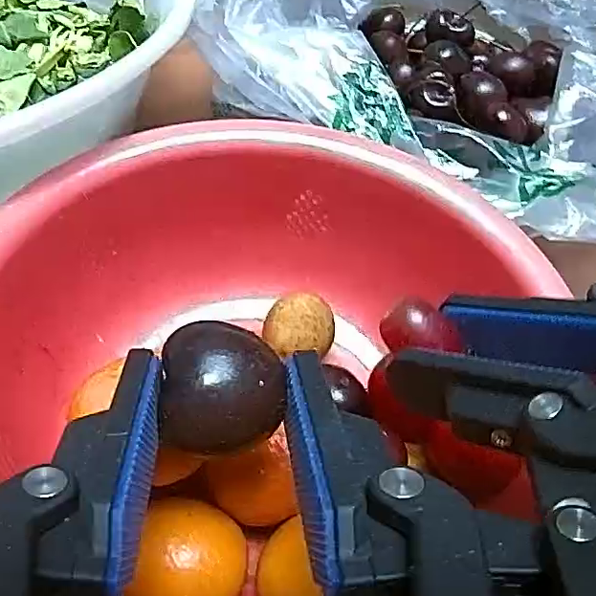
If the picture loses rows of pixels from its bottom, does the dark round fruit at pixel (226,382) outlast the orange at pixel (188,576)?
Yes
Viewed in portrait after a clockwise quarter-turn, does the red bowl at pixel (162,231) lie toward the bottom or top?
Top
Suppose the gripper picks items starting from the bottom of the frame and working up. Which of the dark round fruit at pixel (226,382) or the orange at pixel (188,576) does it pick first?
The orange
